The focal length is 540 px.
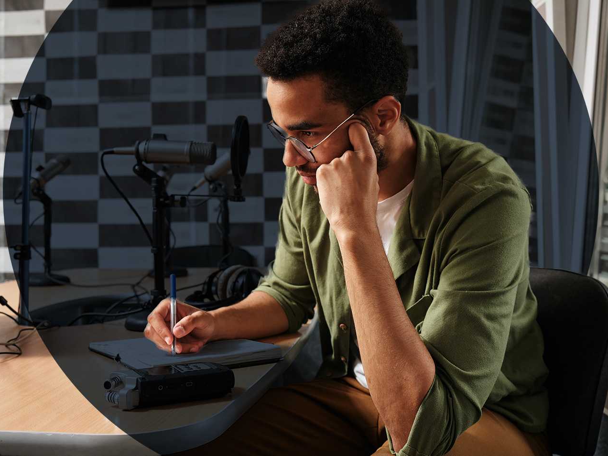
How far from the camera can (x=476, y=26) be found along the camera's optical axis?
232 centimetres

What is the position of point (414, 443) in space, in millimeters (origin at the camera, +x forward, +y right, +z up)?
(706, 145, -282)

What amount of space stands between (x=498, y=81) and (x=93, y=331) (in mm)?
1718

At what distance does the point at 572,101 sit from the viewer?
1495 millimetres

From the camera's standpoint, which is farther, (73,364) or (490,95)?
(490,95)

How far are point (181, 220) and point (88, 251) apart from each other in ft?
2.21

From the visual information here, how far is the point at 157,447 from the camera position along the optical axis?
0.61 m

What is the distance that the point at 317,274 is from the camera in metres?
1.12

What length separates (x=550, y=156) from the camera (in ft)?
5.34

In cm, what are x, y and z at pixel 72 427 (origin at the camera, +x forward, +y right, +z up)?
(63, -27, -23)

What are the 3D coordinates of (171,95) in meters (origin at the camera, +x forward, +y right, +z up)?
(2.97, -0.72, 0.72)

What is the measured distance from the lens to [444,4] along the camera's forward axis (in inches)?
101

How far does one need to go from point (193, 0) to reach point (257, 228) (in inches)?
50.0

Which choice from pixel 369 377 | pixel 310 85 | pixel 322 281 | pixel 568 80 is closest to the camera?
pixel 369 377

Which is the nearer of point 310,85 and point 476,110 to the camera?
point 310,85

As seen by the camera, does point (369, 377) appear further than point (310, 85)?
No

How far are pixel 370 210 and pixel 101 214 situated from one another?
262cm

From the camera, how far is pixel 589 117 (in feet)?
4.53

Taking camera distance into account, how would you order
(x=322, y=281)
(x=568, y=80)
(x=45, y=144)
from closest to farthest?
1. (x=322, y=281)
2. (x=568, y=80)
3. (x=45, y=144)

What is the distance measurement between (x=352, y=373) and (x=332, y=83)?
0.57m

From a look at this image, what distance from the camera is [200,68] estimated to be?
9.61 feet

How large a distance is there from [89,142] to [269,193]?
1.07 m

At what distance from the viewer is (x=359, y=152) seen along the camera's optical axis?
0.91 metres
